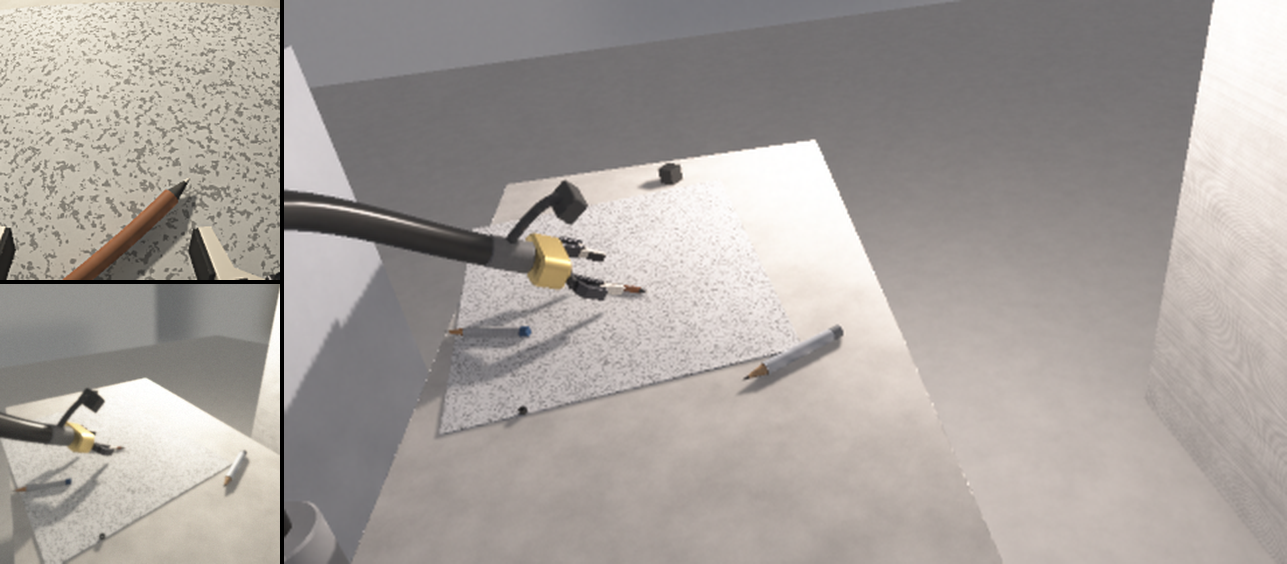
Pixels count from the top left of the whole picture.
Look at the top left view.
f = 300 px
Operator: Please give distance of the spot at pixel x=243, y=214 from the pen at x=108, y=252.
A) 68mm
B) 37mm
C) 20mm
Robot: A
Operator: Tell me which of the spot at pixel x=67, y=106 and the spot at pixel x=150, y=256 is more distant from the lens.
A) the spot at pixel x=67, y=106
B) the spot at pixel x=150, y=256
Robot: A
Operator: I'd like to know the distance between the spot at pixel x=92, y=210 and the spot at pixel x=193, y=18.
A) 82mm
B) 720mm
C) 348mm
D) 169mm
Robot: D
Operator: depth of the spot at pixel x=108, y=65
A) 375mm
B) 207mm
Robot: B
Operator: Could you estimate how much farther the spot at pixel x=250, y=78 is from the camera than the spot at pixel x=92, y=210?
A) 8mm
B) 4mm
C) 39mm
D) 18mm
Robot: C
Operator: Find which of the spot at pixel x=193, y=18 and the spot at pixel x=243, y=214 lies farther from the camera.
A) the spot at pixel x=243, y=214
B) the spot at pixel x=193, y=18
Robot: B
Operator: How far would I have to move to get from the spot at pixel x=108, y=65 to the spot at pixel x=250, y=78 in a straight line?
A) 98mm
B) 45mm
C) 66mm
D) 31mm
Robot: A
